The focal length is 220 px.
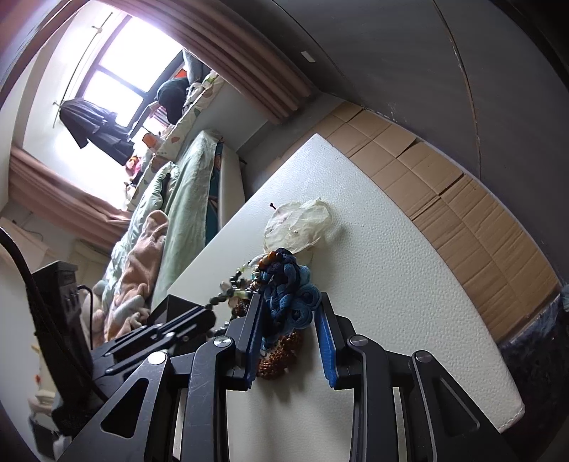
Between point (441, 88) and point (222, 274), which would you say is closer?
point (222, 274)

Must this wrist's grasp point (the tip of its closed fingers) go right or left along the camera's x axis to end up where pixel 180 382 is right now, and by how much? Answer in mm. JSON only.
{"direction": "left", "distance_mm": 40}

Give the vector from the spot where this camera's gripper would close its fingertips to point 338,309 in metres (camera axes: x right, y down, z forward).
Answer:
(0.037, 0.012, 0.027)

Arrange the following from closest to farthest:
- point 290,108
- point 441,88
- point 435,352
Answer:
point 435,352 → point 441,88 → point 290,108

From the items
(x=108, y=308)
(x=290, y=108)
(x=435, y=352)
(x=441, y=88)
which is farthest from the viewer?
(x=290, y=108)

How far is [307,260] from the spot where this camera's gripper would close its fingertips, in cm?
7.1

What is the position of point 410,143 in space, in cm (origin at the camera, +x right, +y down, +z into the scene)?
(47.1, -39.1, 67.7)

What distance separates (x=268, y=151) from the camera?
1.479 m

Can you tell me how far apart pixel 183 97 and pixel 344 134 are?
1.531m

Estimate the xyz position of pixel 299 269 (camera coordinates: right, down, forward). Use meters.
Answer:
(0.006, 0.013, 0.112)

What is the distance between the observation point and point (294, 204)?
9.50 inches

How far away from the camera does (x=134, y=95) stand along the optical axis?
1.648 meters

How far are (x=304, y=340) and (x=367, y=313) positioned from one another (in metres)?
0.056

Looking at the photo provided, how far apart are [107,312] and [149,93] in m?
2.349

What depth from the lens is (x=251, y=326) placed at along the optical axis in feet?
0.287

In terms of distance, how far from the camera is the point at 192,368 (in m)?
0.061

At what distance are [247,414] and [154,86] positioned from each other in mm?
2907

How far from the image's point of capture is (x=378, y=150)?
780mm

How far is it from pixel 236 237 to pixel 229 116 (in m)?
1.553

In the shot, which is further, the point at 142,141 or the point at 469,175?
the point at 142,141

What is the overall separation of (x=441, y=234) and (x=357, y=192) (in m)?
0.477

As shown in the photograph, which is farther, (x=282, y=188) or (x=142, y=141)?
(x=142, y=141)

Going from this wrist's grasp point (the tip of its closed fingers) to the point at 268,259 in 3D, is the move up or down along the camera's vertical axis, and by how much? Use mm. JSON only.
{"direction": "up", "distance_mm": 29}

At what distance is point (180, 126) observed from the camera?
1388mm

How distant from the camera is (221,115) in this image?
1421 mm

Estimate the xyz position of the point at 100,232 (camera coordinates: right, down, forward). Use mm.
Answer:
(-1974, -128, 1679)

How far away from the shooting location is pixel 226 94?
130.7 cm
